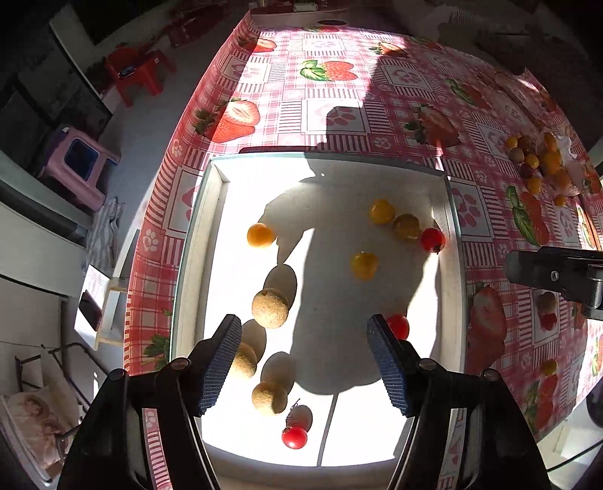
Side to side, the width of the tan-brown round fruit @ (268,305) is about 25mm.
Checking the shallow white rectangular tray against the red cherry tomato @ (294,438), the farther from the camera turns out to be the shallow white rectangular tray.
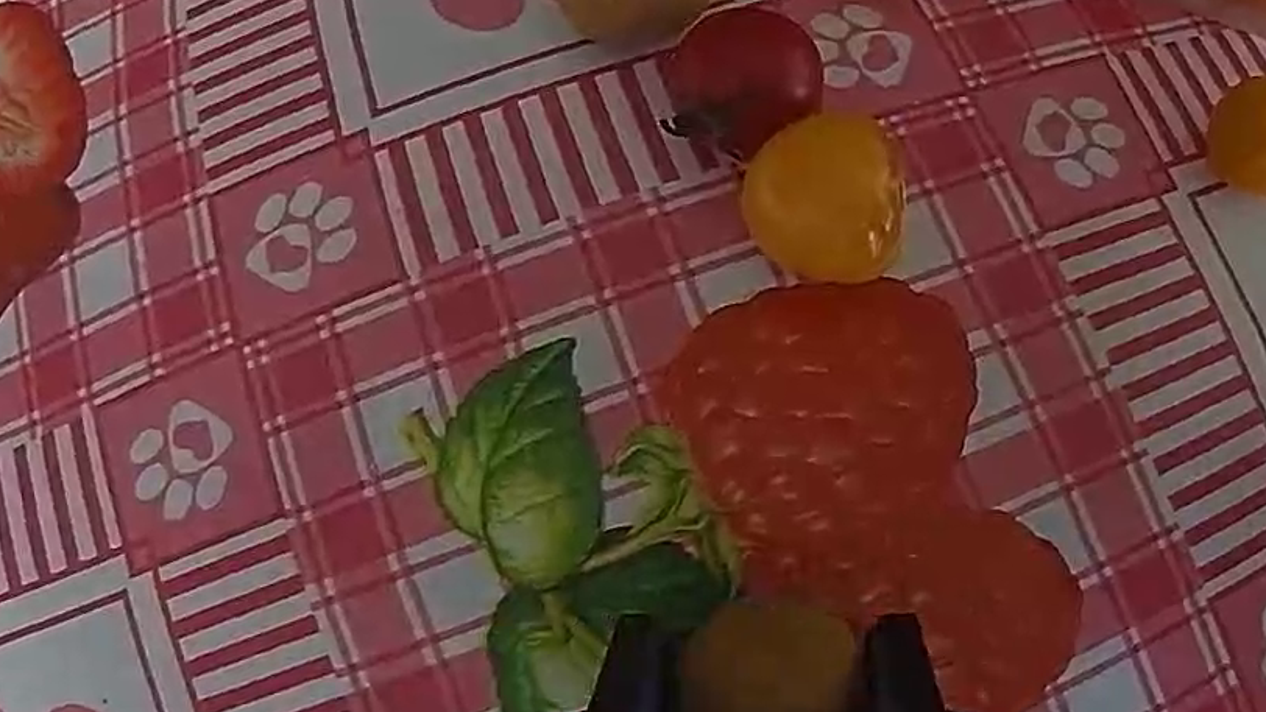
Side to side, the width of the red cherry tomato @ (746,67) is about 24mm.
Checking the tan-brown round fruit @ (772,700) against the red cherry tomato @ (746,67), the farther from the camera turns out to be the red cherry tomato.
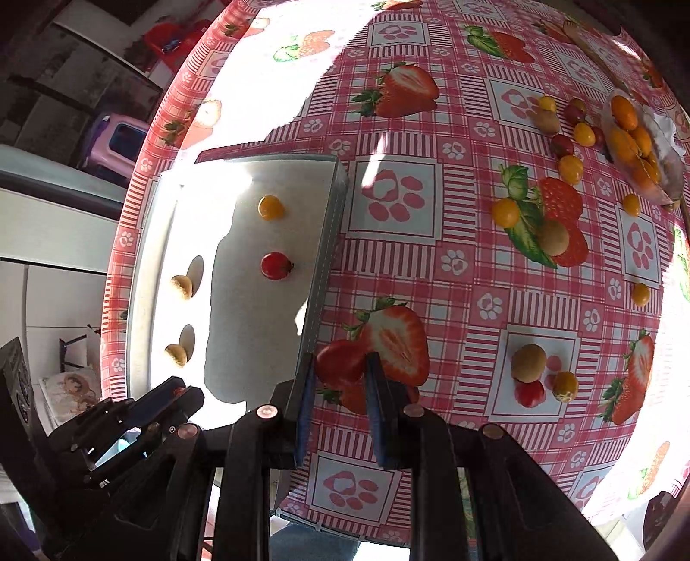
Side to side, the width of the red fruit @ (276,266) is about 21mm.
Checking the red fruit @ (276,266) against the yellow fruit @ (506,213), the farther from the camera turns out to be the red fruit.
